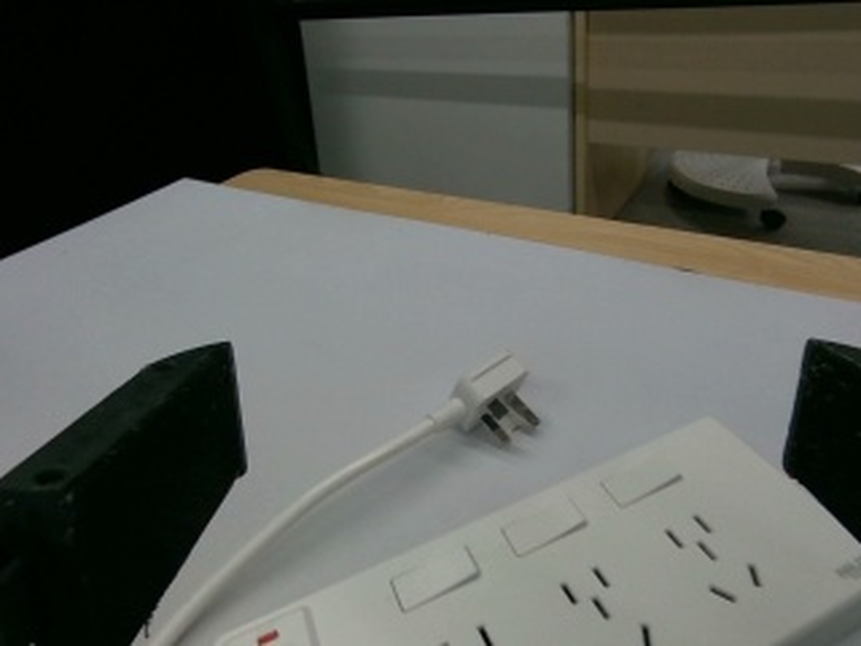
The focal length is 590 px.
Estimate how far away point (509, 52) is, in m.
1.416
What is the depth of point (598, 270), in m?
0.410
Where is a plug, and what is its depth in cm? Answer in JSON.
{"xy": [496, 410], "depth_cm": 27.8}
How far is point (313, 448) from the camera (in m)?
0.296
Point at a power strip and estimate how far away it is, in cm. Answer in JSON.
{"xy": [679, 547], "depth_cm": 20.4}
